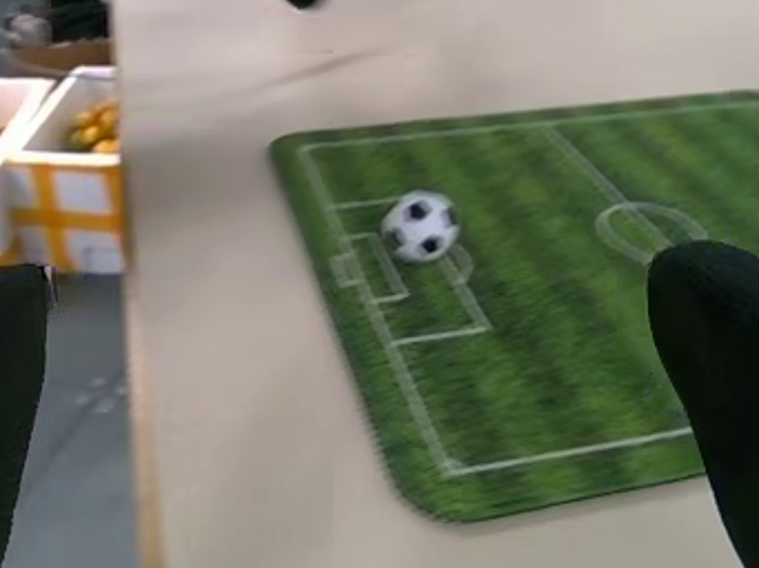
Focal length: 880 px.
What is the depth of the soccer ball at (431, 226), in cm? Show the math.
Real size: about 2.4 cm
Edges: (382, 226), (458, 226)
Apparent size = 458 - 382 = 76 px
Depth = focal length * real size / apparent size = 880 * 2.4 / 76 = 27.8 cm
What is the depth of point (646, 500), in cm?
20.1
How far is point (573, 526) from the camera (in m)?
0.195
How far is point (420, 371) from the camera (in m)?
0.238
